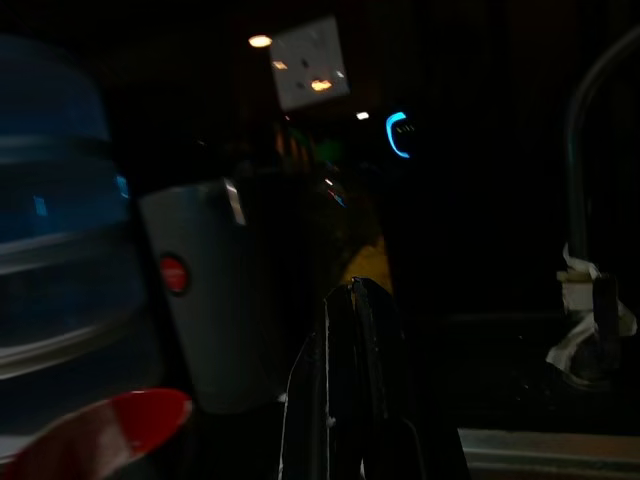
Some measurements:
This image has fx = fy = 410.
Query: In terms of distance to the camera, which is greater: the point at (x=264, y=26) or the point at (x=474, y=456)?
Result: The point at (x=264, y=26)
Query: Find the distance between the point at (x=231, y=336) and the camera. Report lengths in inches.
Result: 16.0 inches
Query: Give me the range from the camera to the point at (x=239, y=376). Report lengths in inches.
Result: 16.2 inches
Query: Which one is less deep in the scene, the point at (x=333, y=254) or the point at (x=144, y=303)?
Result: The point at (x=333, y=254)
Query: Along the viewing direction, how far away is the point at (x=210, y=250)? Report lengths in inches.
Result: 15.5 inches
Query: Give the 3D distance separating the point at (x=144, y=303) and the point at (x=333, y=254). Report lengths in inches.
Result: 10.1 inches
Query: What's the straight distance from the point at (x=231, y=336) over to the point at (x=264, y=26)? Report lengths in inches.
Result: 13.4 inches
